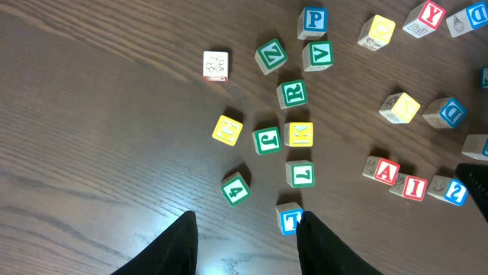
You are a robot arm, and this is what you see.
(1) If a crop box centered on the red-edged block at (389, 168) were slid until it was centered on the yellow block at (226, 132), would it slide left or right?
Solution: Left.
(2) For a viewer looking at a mirror reflection of this photo, which item sits on the right-hand side, the red-edged block at (389, 168) or the yellow block at (226, 132)?
Solution: The yellow block.
